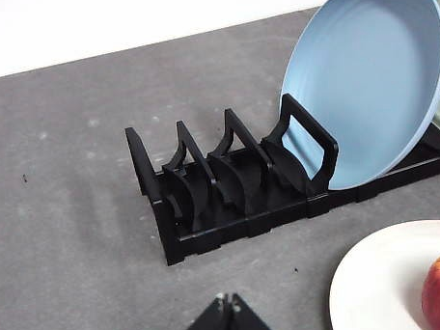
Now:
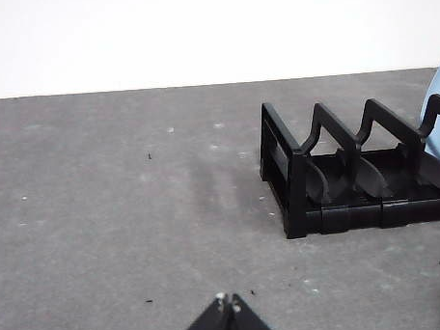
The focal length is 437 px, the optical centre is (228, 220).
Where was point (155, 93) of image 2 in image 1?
[21, 80]
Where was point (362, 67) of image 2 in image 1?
[235, 18]
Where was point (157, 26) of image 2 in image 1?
[5, 5]
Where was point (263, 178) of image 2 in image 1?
[143, 193]
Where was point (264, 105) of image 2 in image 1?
[127, 132]
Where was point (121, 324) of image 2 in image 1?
out of view
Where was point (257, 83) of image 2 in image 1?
[130, 52]
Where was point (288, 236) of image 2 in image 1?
[169, 263]
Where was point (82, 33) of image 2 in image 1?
out of view
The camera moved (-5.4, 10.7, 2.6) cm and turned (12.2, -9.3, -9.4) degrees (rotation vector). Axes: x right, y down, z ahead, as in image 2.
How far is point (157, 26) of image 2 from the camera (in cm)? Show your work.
In image 1: (5, 5)
Lens distortion: small
With the camera's turn undone = (5, 5) rotated by (-12.2, 9.3, 9.4) degrees = (127, 97)
Disparity in y = 97 - 26 = 71 px
Pixels from centre = 97 - 220 = -123 px
Depth = (focal length · move down - pixels from centre · move ahead) / disparity = (437 · 10.7 - (-123) · 2.6) / 71 = (4675.9 - (-319.8)) / 71 = 4995.7 / 71 = 70.4 cm
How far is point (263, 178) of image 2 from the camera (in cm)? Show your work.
In image 1: (143, 193)
Lens distortion: small
With the camera's turn undone = (143, 193) rotated by (-12.2, 9.3, 9.4) degrees = (212, 278)
Disparity in y = 278 - 178 = 100 px
Pixels from centre = 278 - 220 = 58 px
Depth = (focal length · move down - pixels from centre · move ahead) / disparity = (437 · 10.7 - 58 · 2.6) / 100 = (4675.9 - 150.8) / 100 = 4525.1 / 100 = 45.3 cm
